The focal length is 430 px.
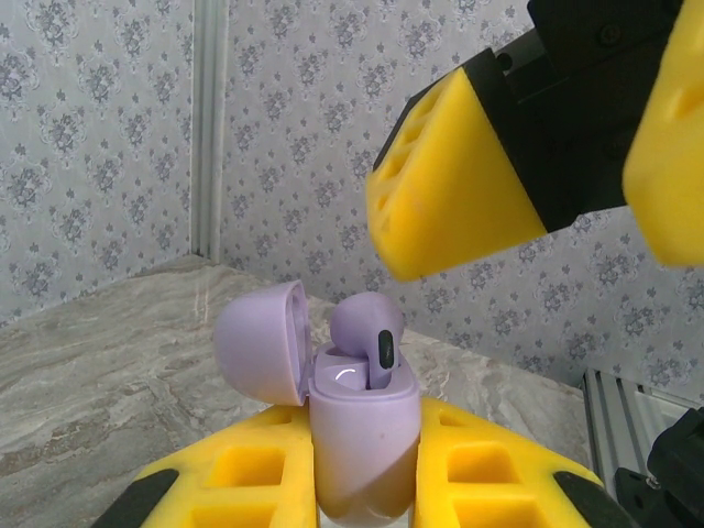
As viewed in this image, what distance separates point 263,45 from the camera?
2.432ft

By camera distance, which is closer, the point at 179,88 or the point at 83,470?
the point at 83,470

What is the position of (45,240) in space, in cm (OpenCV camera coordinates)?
(-41.9, -3.3, 58.9)

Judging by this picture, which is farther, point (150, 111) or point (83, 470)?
point (150, 111)

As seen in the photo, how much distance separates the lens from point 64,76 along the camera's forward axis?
55.1cm

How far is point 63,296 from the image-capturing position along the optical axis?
0.64 metres

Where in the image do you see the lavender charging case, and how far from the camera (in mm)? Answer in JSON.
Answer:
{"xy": [363, 424], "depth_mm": 66}

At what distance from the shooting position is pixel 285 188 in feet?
2.64

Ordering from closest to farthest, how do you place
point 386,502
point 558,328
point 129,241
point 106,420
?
point 386,502, point 106,420, point 558,328, point 129,241

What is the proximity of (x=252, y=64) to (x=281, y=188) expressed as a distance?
0.22 metres

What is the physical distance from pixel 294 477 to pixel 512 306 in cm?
68.6

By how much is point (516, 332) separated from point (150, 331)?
55.4cm

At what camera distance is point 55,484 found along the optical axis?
1.185 feet

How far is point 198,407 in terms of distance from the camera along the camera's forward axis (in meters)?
0.47

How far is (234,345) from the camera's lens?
0.234ft

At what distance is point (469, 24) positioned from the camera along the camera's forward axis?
2.002ft

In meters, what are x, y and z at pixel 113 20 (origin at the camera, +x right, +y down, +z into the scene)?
(-0.327, -0.338, 0.592)

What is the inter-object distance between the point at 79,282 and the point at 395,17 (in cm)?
62.9
